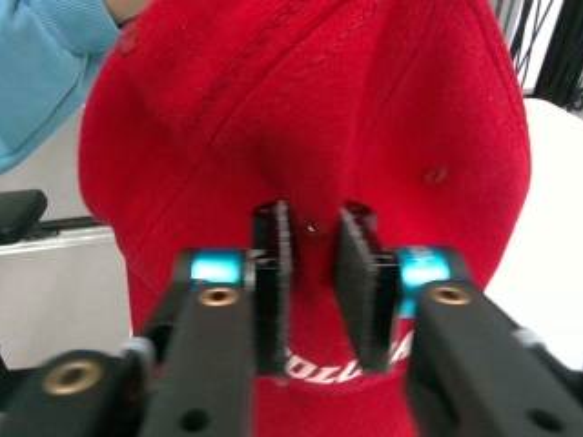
Query: closer one? pixel 385,335 / the white lettering
Result: Pixel 385,335 is nearer.
